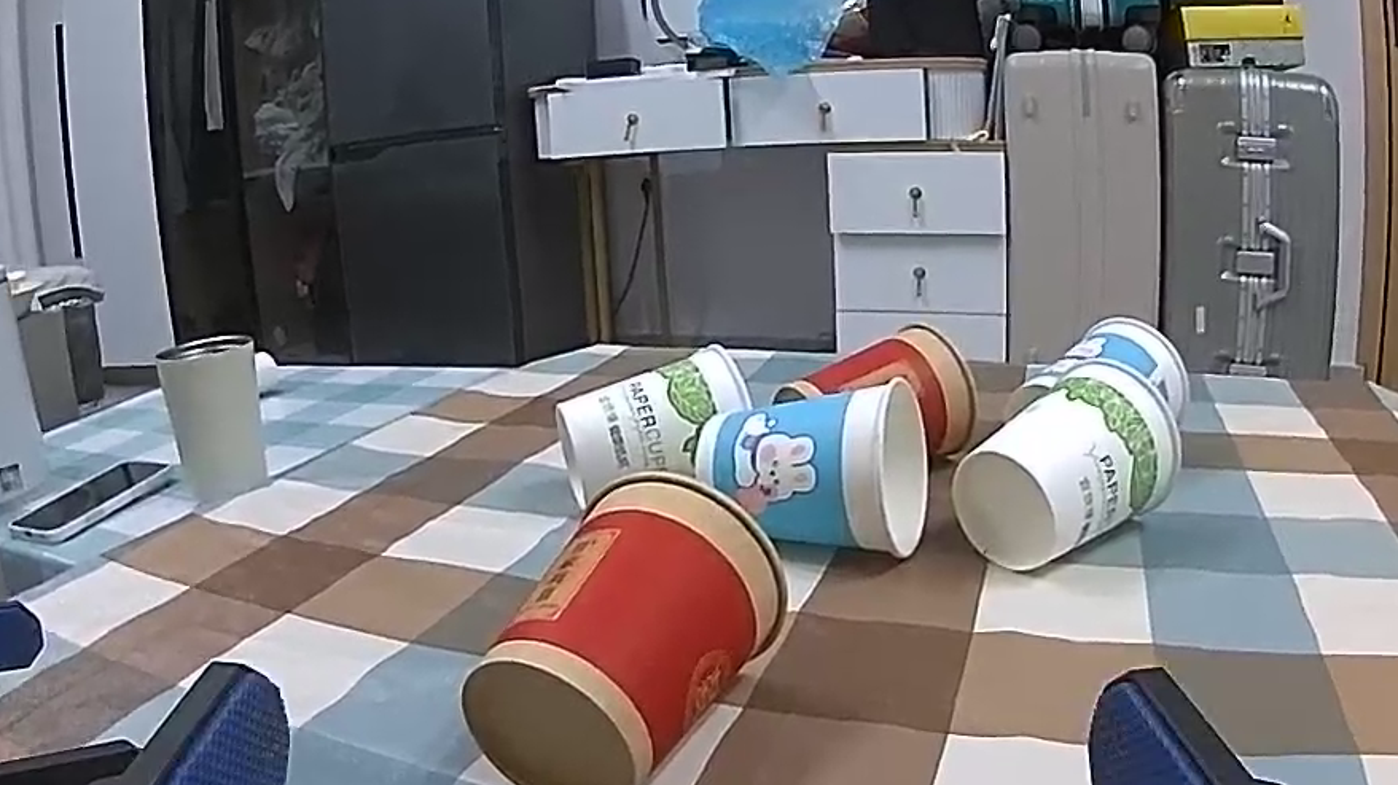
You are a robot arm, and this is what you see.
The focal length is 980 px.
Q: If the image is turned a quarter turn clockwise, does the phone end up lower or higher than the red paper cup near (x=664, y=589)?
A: higher
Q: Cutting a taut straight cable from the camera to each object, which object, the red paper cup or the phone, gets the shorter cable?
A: the red paper cup
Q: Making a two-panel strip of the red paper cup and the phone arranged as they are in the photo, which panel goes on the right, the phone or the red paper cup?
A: the red paper cup
